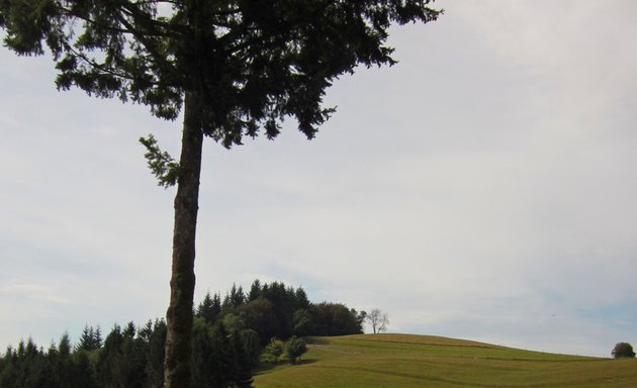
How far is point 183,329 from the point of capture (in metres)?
10.3

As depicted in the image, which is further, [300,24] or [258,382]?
[258,382]

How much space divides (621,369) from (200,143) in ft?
217

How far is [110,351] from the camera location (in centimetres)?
7119

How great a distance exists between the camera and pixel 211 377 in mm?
61344

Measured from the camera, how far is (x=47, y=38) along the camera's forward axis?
11.2 m

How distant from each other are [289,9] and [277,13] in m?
0.32

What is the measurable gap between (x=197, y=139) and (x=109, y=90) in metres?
3.47

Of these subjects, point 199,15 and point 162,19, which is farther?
point 162,19

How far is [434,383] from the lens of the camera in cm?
6556

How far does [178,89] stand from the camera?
43.8 ft

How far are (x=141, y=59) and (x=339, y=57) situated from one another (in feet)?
15.9

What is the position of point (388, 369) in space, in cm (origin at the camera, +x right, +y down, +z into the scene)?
(996, 2487, 7656)

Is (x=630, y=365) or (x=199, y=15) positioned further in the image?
(x=630, y=365)

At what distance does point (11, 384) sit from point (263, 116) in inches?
2567

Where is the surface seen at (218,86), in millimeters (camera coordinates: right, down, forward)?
(-2036, -2201, 11039)

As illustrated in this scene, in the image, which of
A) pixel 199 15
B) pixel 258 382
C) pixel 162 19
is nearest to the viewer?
pixel 199 15

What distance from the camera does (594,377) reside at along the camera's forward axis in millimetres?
59250

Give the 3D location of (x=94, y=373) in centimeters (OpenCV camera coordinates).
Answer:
(-2923, 2343, 7050)

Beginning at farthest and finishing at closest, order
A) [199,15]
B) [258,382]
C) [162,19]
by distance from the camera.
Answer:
[258,382], [162,19], [199,15]

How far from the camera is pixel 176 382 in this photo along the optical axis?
395 inches

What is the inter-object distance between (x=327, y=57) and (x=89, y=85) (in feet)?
18.9

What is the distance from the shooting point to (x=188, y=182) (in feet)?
36.1
